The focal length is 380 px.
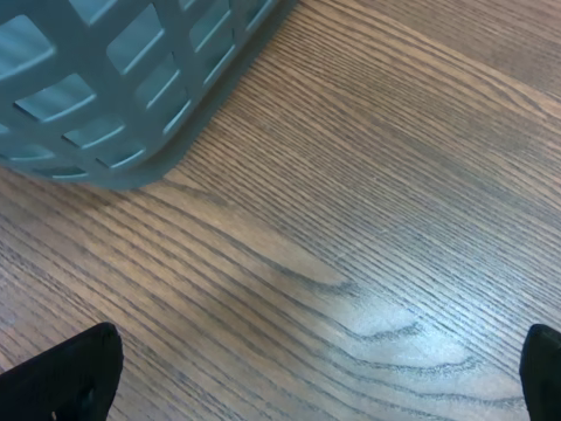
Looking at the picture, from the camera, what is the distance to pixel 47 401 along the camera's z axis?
7.5cm

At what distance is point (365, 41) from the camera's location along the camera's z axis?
0.239 meters

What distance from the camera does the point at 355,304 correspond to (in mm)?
188

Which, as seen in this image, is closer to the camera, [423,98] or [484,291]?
[484,291]

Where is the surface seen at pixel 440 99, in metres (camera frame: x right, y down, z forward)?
(0.096, -0.067, 0.221)

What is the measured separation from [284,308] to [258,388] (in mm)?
39

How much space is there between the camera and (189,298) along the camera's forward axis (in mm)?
196

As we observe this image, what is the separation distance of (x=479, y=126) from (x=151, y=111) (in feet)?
0.584

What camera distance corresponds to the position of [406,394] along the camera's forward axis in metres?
0.172

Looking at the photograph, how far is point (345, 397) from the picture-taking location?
6.88 inches

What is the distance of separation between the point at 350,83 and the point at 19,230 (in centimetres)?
20.4

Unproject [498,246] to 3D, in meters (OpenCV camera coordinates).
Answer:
(0.115, 0.019, 0.190)

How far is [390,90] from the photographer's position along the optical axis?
8.88 inches

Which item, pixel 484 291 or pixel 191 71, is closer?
pixel 191 71

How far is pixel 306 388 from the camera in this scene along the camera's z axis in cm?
17.8

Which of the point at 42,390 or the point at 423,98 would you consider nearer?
the point at 42,390

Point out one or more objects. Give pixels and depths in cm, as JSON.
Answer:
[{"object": "basket", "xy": [117, 82], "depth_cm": 12.6}]

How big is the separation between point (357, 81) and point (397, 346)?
154 millimetres
